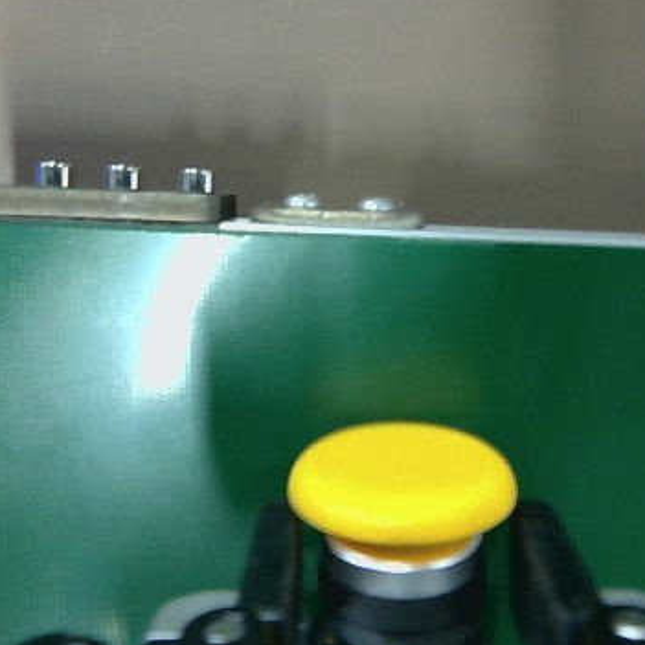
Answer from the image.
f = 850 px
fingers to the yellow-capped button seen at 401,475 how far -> Around 2.1 centimeters.
